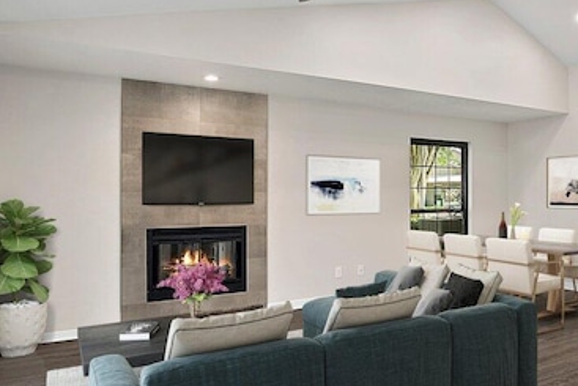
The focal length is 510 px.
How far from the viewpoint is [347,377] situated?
97.7 inches

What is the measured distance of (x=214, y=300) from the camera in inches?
228

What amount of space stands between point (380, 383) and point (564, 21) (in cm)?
557

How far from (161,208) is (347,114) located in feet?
8.58

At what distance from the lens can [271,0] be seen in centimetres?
459

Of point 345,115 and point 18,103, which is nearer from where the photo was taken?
point 18,103

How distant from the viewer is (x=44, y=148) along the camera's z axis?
520 cm

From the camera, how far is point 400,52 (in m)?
5.60

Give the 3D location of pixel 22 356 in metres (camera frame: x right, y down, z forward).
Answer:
(-2.26, 1.42, 4.72)

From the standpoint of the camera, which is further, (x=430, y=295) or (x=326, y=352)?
(x=430, y=295)

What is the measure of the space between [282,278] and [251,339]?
150 inches

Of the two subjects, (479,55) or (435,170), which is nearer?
(479,55)

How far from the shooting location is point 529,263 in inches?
200

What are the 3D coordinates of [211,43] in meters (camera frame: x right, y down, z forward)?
(-0.67, -1.34, 4.74)

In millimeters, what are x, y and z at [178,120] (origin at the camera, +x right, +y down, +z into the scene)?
(-1155, -776, 5713)

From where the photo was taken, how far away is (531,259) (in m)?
5.12

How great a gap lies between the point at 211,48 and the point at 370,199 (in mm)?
3064

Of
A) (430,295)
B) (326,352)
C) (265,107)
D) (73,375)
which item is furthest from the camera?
(265,107)

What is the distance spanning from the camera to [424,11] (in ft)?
18.9

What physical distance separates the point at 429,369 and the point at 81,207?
12.8ft

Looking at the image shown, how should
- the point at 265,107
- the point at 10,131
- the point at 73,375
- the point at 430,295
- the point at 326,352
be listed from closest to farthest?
1. the point at 326,352
2. the point at 430,295
3. the point at 73,375
4. the point at 10,131
5. the point at 265,107

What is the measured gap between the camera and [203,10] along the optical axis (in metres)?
4.61

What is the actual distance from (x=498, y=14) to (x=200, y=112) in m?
3.96
